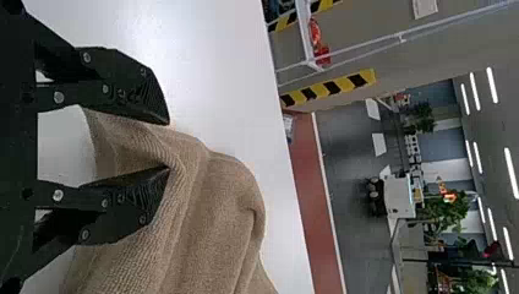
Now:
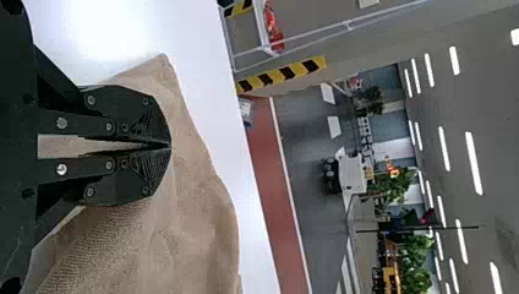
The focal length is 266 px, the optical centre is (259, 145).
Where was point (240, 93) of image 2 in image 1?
[282, 107]
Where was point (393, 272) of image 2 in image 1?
out of view
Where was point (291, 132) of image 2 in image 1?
[334, 149]
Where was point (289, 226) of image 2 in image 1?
[329, 248]
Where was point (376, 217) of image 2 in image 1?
[425, 245]
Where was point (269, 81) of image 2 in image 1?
[313, 96]
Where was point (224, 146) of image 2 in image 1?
[266, 169]
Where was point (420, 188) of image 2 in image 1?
[480, 215]
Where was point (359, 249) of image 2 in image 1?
[405, 279]
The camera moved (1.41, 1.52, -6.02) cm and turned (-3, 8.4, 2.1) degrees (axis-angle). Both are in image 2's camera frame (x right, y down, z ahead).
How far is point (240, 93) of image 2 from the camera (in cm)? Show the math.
In image 1: (282, 107)
Lens distortion: small
Without the rotation = (282, 107) rotated by (3, -8.4, -2.1) degrees = (241, 93)
Disparity in x = 241 − 240 = 1 px, too small to triangulate
Estimated depth ≈ 235.7 cm
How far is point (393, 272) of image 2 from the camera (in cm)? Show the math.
In image 1: out of view, so can't triangulate
Estimated depth ≈ 761.7 cm
